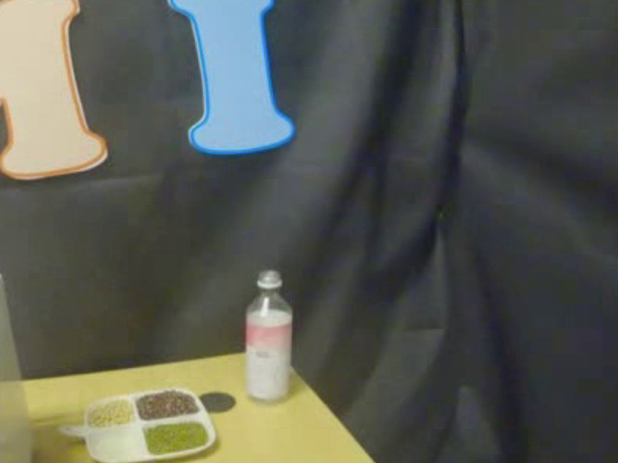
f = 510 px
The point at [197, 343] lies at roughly 29.0 inches from the camera.
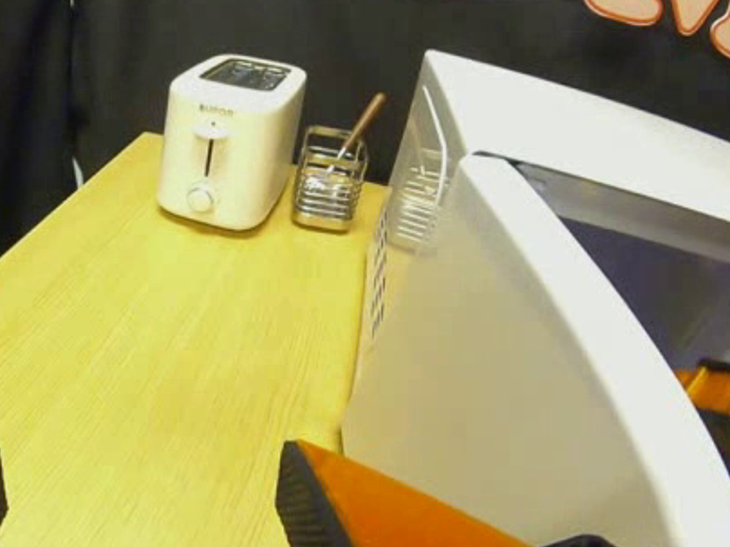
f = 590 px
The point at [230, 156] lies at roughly 21.6 inches from the camera.
